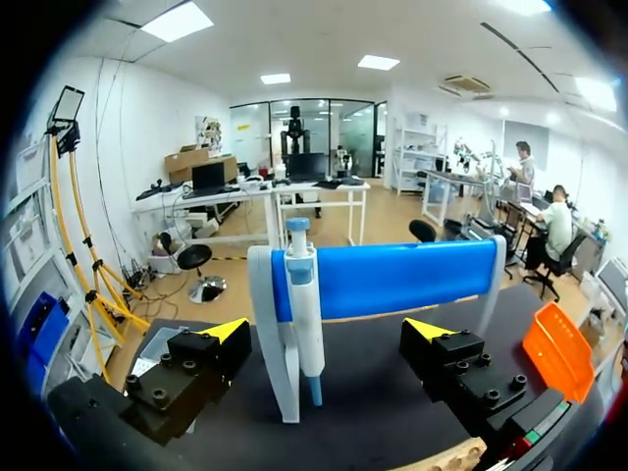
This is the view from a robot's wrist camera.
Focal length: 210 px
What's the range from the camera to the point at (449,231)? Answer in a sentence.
From the lens, the point at (449,231) is about 219.6 centimetres away.

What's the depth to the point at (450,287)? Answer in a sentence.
The range from the camera to the point at (450,287) is 19.9 centimetres.

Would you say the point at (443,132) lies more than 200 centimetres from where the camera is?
yes

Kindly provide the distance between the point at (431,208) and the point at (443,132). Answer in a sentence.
distance from the point at (431,208) to the point at (443,132) is roughly 214.1 centimetres

